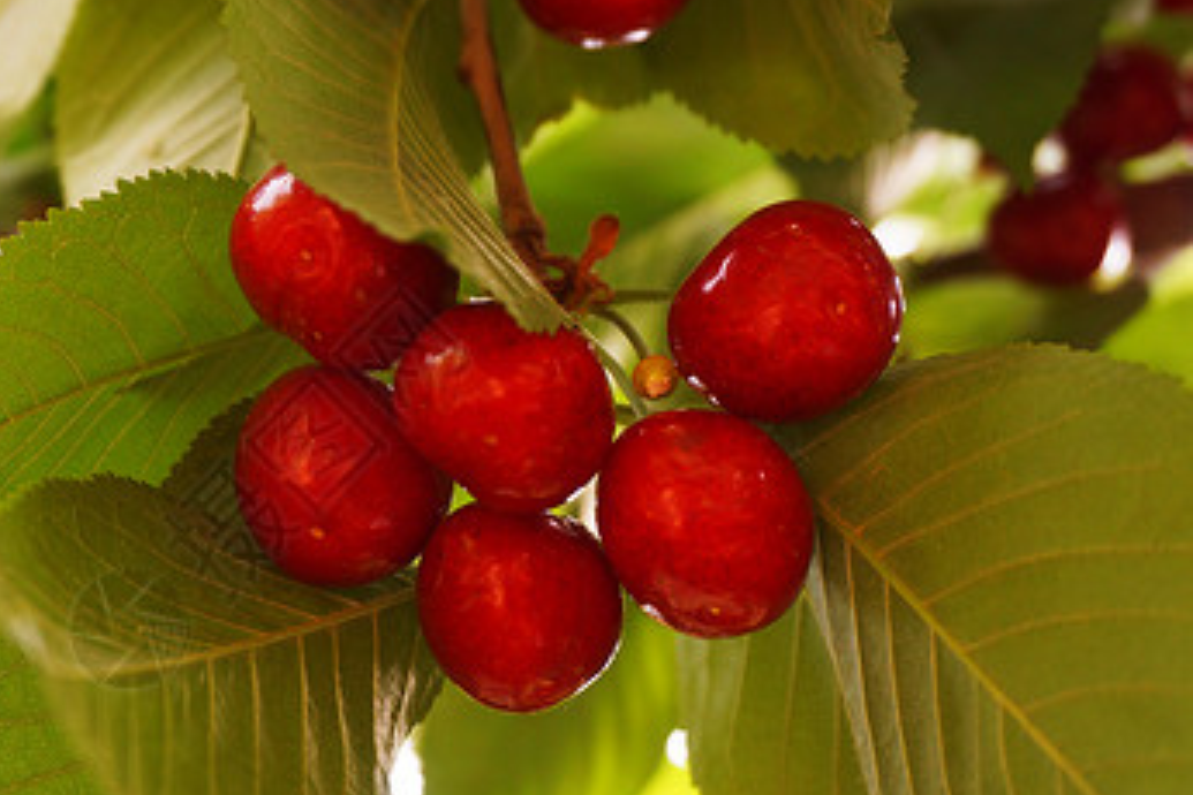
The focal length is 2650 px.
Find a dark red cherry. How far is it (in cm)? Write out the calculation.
Pixel: (786, 312)
Edges: (686, 375), (890, 260)
Size in the image = √((890 − 686)² + (375 − 260)²) = 234 px
Real size ≈ 2.2 cm
Distance = focal length × real size / size in the image = 2650 × 2.2 / 234 = 24.9 cm
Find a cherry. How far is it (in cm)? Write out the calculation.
Pixel: (333, 274)
Edges: (236, 216), (423, 326)
Size in the image = √((423 − 236)² + (326 − 216)²) = 217 px
Real size ≈ 2.1 cm
Distance = focal length × real size / size in the image = 2650 × 2.1 / 217 = 25.6 cm
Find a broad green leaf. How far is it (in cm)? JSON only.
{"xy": [60, 364], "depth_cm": 26.2}
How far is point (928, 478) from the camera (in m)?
0.25
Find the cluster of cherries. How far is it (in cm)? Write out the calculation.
Pixel: (544, 437)
Edges: (240, 437), (883, 368)
Size in the image = √((883 − 240)² + (437 − 368)²) = 647 px
Real size ≈ 6.1 cm
Distance = focal length × real size / size in the image = 2650 × 6.1 / 647 = 25.0 cm
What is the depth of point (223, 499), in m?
0.27
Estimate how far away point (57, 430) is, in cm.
26.8
